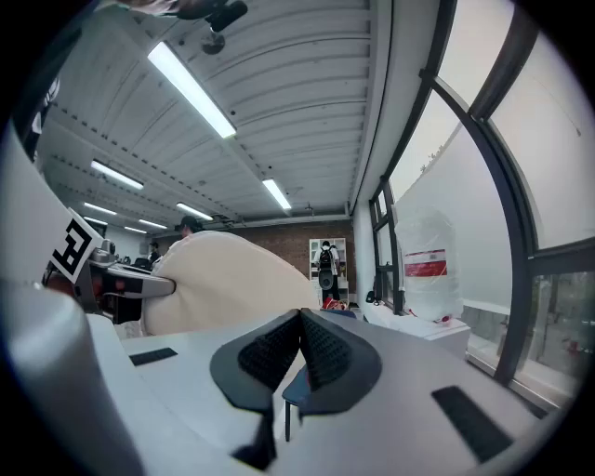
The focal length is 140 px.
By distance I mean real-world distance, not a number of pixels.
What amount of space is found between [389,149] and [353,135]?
1.775ft

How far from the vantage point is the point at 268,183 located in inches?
91.24

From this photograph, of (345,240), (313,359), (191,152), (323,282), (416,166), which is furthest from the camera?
(345,240)

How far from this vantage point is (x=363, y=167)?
2.125 m

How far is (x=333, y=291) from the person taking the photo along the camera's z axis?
3.096 metres

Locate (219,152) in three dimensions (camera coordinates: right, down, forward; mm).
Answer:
(-1340, -1427, 1891)

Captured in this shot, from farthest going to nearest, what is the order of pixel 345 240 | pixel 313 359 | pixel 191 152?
pixel 345 240
pixel 191 152
pixel 313 359

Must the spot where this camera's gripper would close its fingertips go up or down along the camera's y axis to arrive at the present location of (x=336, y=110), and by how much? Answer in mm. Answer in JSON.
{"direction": "up", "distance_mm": 1626}

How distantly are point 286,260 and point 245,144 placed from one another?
323.3cm

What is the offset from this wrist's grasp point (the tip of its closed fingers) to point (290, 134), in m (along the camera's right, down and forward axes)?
(-0.152, -1.531, 1.602)

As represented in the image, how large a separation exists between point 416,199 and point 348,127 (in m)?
1.295

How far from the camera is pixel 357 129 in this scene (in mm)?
1592

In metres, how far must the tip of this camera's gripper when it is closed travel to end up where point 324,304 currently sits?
1.567

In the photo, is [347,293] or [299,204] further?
[299,204]

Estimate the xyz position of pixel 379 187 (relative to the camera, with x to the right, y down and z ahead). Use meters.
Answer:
(1.533, -1.019, 2.466)

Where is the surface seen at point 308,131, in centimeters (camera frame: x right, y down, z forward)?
(8.9, -149.1, 166.6)

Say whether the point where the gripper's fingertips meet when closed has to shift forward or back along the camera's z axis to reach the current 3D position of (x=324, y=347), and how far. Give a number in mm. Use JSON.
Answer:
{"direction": "back", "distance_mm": 33}

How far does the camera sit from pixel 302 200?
3712 millimetres

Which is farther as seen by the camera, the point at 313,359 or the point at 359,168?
the point at 359,168

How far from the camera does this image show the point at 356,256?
3674 mm

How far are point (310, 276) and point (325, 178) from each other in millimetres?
2589

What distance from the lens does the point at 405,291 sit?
577mm

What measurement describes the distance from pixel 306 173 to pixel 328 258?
185.9cm

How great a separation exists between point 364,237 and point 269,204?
105.39 inches

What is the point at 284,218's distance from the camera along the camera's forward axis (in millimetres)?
4115

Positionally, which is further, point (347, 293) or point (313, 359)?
point (347, 293)

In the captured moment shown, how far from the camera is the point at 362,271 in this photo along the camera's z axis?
302.4 centimetres
